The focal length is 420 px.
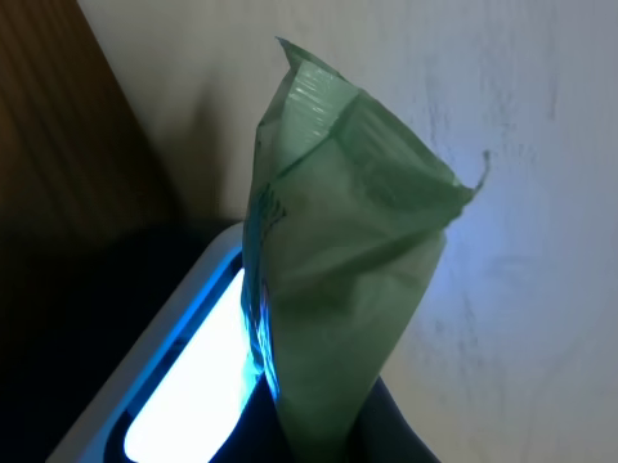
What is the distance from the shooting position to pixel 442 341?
0.726ft

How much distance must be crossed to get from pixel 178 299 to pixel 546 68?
0.14 m

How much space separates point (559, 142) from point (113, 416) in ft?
0.55

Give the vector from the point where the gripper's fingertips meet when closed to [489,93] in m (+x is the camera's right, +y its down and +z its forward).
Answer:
(0.065, -0.084, 0.055)

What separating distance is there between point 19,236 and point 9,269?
1.3 cm

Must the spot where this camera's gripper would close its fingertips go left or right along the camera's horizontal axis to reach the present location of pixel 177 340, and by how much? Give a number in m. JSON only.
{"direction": "left", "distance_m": 0.039}

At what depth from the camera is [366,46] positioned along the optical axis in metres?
0.16

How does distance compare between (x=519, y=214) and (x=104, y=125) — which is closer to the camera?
(x=519, y=214)

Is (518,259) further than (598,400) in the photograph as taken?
No

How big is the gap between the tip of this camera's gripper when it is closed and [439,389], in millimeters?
176

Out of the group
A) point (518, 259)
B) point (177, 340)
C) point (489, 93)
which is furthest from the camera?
point (518, 259)

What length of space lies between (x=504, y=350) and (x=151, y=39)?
223 mm

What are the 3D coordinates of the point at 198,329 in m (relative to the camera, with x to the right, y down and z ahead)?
(-0.034, 0.031, 0.130)

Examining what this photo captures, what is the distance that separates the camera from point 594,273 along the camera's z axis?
0.17m

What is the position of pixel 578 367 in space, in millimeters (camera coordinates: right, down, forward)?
(127, 64, 195)

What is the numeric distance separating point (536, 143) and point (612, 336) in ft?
0.32

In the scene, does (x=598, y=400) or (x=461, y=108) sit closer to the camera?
(x=461, y=108)

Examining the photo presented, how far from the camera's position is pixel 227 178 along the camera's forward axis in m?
0.22

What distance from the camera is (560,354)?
7.70 inches

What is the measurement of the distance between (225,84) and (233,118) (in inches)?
0.63

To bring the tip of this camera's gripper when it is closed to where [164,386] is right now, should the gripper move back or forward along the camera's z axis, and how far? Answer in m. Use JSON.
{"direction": "forward", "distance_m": 0.029}

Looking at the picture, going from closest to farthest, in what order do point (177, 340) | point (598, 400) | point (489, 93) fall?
point (177, 340) < point (489, 93) < point (598, 400)

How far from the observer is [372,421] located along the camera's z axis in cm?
6.3

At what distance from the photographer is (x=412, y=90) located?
15.9cm

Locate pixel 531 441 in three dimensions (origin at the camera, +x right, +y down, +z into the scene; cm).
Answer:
(12.7, 12.0, 23.6)

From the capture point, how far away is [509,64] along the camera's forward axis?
144mm

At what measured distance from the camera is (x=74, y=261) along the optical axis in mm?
179
